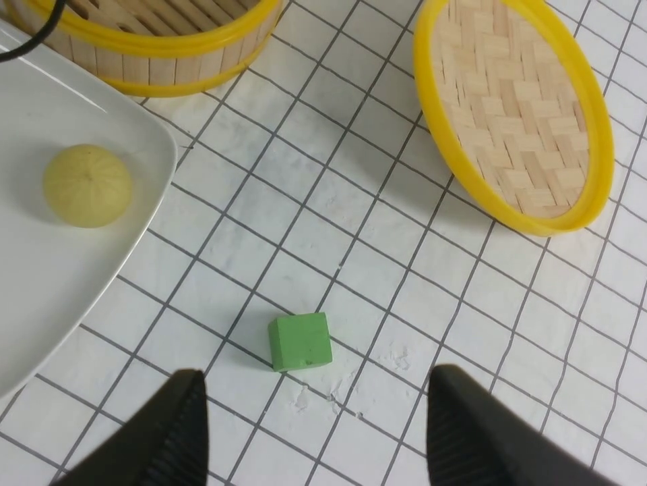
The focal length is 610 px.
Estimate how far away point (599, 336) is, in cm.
50.1
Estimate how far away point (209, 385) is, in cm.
41.9
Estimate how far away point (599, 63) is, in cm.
59.5
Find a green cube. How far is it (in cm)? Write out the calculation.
Pixel: (300, 341)
Endpoints: (269, 346), (330, 337)
Size in the image = sqrt((330 - 269)**2 + (346 - 337)**2) = 62 px
Actual size ~ 4.2 cm
Distance from the camera = focal length * actual size / size in the image = 610 * 4.2 / 62 = 41.3 cm
